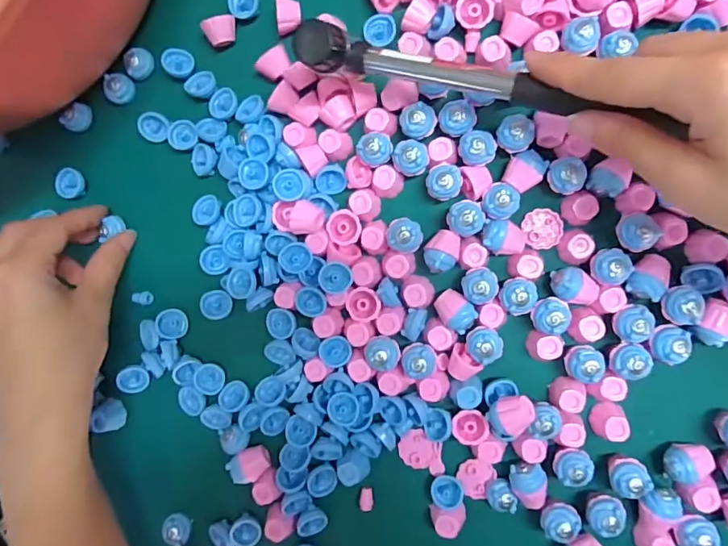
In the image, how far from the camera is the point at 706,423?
264 mm

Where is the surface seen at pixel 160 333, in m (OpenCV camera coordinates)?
(-0.129, 0.037, 0.308)

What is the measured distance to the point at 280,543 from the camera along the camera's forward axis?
30.8cm

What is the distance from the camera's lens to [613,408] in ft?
0.885

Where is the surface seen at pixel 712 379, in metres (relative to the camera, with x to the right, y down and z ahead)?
(0.197, 0.059, 0.262)

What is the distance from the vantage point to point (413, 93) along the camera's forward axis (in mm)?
262

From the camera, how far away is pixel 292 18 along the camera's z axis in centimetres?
27.3

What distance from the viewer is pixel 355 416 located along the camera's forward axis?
0.941 ft

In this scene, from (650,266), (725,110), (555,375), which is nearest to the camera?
(725,110)

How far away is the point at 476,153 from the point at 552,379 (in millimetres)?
140

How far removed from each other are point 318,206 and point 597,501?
22.9 centimetres

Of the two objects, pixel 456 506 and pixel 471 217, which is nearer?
pixel 471 217

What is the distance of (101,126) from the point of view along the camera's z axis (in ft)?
1.033

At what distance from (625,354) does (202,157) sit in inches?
10.70

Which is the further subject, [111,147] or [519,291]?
[111,147]

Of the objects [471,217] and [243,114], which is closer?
[471,217]

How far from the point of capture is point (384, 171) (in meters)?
0.270

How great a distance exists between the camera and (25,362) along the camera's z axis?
245mm

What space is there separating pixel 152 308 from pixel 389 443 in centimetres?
17.5

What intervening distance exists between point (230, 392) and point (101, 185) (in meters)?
0.164

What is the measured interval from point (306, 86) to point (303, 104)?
0.017m

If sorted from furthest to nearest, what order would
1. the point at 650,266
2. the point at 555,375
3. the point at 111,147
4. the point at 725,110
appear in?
the point at 111,147 → the point at 555,375 → the point at 650,266 → the point at 725,110

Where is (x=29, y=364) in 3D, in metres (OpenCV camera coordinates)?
(-0.167, 0.045, 0.246)
